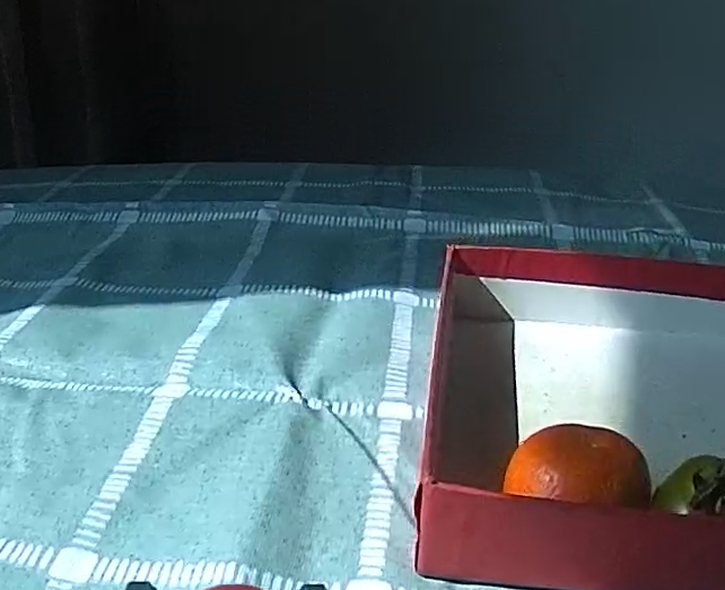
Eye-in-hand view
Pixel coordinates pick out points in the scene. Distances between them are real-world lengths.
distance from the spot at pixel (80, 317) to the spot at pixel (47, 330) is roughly 1.9 cm
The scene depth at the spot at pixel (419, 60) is 120.6 cm.
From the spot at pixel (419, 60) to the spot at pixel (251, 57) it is 26.7 cm.
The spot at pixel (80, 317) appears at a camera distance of 39.1 cm.
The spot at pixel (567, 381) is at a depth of 34.3 cm.
